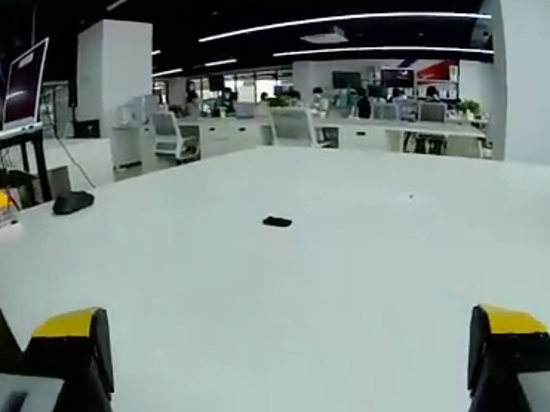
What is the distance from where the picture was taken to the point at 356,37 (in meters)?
4.890

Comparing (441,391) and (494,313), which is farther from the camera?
(441,391)

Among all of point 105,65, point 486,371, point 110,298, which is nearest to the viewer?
point 486,371

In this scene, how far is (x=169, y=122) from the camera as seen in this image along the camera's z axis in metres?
3.419

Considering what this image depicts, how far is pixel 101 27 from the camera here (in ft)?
12.905

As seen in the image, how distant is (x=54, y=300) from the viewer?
0.898 ft

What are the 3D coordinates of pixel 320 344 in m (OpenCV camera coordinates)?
(0.036, 0.113, 0.235)

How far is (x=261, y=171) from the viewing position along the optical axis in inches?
34.46

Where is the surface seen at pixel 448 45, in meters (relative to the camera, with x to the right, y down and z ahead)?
(2.992, -2.741, 4.269)

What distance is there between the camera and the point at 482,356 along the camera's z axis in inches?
2.90

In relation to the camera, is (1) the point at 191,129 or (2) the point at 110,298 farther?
(1) the point at 191,129

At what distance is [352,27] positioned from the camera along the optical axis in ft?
15.712

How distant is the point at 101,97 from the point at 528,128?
5.804 meters

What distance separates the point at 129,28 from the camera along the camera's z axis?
4311 mm

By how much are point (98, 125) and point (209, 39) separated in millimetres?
2528

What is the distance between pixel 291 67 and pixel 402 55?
1.998 meters

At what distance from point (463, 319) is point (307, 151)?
1.023 metres

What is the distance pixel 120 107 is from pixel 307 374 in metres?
5.172

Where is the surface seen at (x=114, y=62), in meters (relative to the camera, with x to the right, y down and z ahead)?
(-2.677, -2.275, 4.260)

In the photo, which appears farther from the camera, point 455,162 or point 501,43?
point 501,43

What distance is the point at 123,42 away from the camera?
4.291 metres

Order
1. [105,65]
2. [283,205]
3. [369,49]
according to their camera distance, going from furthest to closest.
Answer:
[369,49]
[105,65]
[283,205]

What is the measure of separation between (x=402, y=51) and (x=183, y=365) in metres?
5.746
